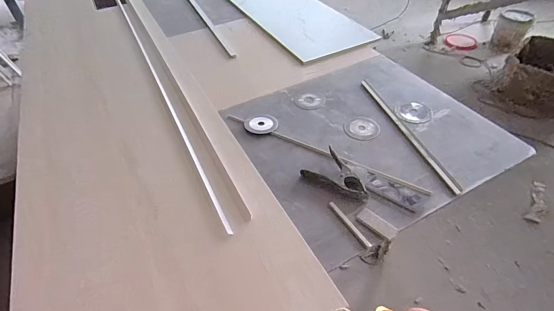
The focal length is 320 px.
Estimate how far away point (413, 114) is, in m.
0.958
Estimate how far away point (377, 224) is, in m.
0.696
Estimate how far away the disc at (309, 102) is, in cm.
103.6
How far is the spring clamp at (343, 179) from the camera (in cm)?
77.4
